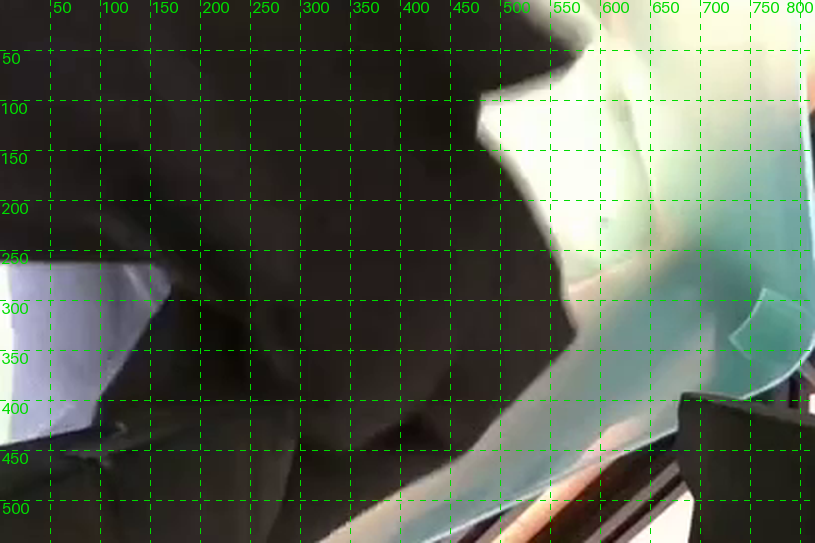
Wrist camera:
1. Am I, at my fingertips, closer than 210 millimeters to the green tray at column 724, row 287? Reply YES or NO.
YES
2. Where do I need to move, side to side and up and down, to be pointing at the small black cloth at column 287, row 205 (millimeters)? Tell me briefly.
Translate 37 millimeters left and 31 millimeters up.
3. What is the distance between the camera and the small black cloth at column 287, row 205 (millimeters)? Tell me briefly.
Roughly 122 millimeters.
